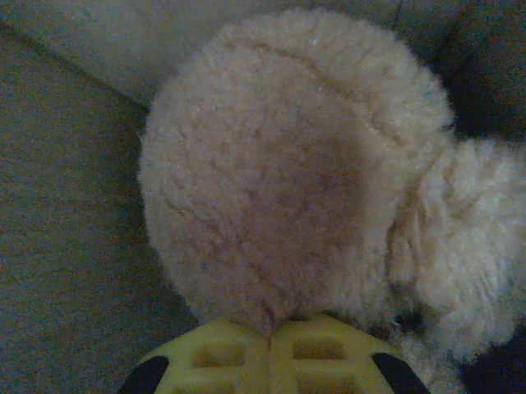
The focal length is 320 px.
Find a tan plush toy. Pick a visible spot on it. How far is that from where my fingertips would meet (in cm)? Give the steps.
Where the fingertips would meet: pixel (269, 318), depth ≈ 9.3 cm
Tan plush toy: pixel (311, 185), depth ≈ 8.0 cm
Ahead = object depth − fingertip depth = 8.0 − 9.3 = -1.3 cm
Right of the fingertips ≈ 1.0 cm
Down from the fingertips ≈ -3.8 cm
Distance = √(ahead² + right² + down²) = √((-1.3)² + 1.0² + (-3.8)²) = 4.1 cm
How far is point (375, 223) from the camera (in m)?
0.08
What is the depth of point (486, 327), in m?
0.08
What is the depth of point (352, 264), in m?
0.08
